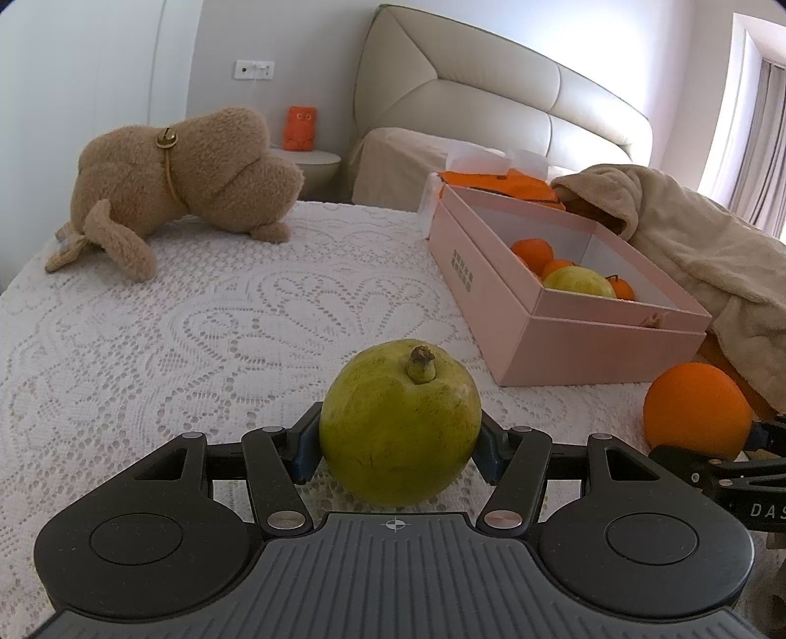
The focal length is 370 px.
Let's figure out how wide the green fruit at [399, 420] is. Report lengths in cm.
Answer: around 4.7 centimetres
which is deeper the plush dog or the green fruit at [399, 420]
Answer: the plush dog
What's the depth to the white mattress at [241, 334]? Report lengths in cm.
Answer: around 20.0 centimetres
